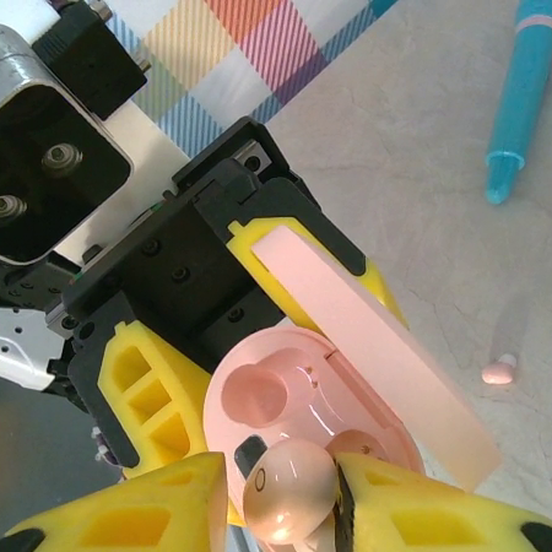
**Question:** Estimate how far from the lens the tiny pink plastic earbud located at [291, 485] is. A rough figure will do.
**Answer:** About 8 centimetres.

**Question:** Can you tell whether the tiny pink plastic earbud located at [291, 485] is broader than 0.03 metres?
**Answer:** No.

